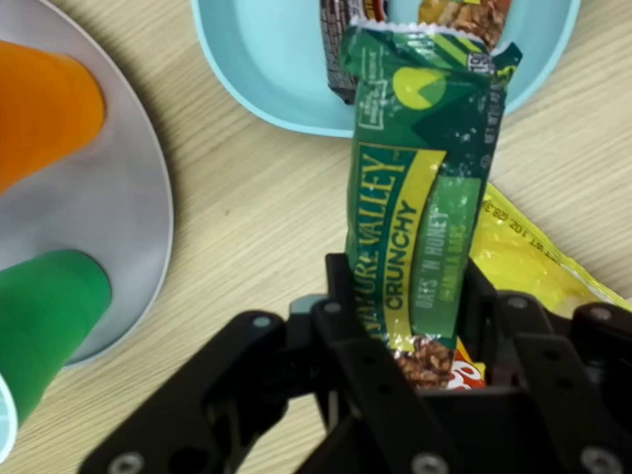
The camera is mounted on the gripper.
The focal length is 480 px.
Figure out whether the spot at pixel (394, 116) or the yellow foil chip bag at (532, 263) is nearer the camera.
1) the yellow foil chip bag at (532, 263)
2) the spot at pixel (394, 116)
2
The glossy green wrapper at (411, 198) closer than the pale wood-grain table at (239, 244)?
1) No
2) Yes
2
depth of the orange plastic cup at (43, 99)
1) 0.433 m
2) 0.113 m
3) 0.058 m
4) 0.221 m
4
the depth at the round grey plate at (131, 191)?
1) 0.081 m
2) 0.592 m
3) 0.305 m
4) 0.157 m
3
